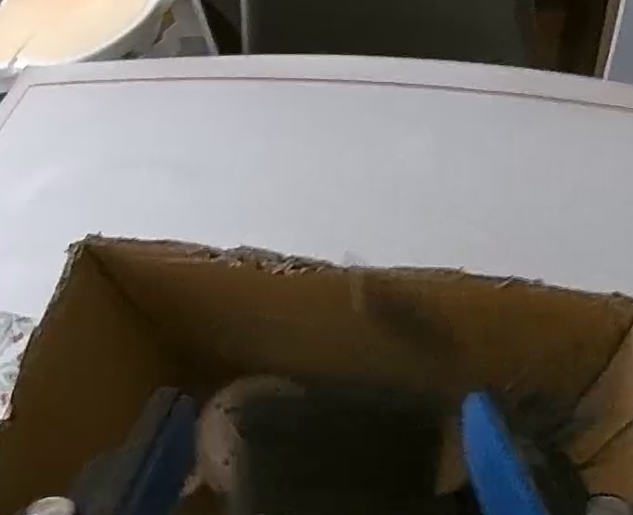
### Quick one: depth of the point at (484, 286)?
The camera is 191 mm from the point at (484, 286).

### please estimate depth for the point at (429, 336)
Roughly 227 mm from the viewpoint.

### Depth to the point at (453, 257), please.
Approximately 375 mm.

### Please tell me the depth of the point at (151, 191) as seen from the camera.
About 451 mm from the camera.

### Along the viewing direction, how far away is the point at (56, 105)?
The depth is 543 mm.

